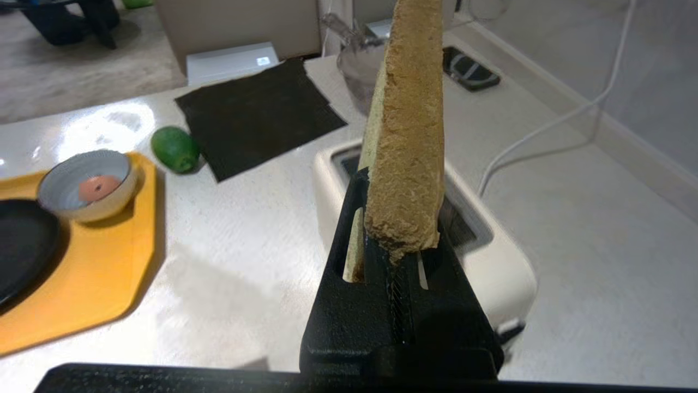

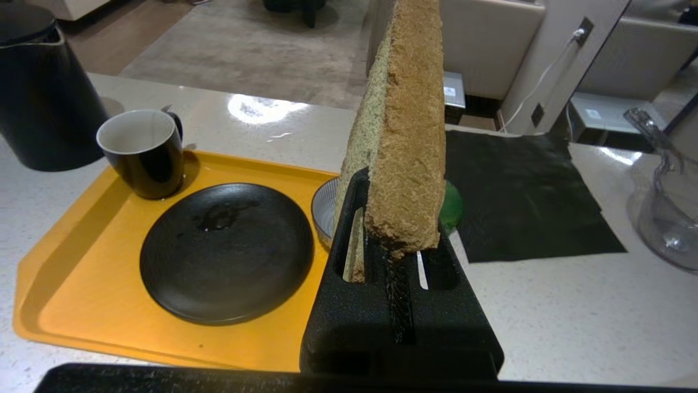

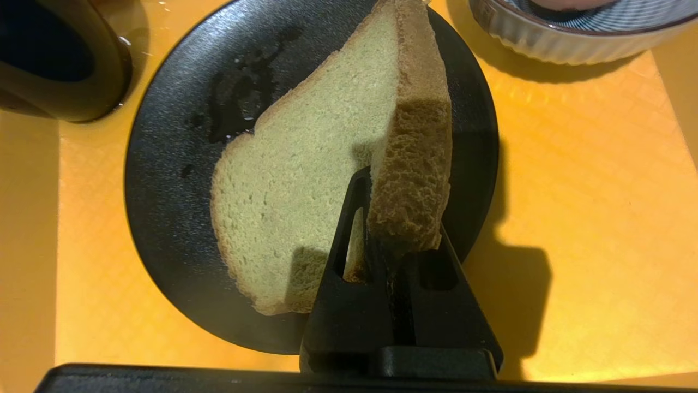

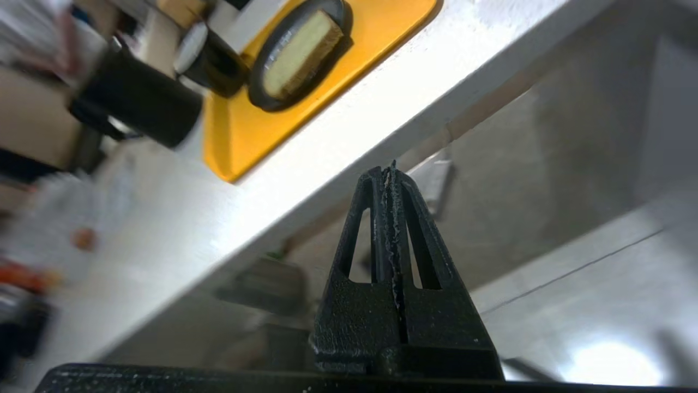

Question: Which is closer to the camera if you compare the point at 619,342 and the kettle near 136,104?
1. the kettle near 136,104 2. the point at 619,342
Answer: 1.

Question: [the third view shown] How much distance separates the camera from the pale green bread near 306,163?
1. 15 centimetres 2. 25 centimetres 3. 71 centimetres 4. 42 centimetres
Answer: 1.

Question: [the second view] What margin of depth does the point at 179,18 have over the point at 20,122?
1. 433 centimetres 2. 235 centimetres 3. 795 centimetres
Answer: 2.

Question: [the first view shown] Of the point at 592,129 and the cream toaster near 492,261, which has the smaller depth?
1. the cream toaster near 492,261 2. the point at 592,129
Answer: 1.

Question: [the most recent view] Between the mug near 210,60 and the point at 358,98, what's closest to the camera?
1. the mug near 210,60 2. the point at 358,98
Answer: 2.

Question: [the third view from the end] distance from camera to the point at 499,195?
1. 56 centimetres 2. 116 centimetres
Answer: 1.

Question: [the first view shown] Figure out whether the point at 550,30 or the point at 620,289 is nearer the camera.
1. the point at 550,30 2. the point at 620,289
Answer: 2.

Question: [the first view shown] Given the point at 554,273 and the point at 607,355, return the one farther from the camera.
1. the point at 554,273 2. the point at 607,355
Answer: 1.

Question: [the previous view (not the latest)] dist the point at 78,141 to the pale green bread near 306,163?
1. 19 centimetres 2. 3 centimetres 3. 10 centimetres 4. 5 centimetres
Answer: 1.

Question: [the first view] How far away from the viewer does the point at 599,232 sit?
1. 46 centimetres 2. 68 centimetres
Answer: 1.

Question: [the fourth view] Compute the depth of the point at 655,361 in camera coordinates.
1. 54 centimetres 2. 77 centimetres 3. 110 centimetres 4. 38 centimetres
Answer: 2.

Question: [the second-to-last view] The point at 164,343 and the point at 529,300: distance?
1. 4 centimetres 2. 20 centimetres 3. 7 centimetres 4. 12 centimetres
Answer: 2.

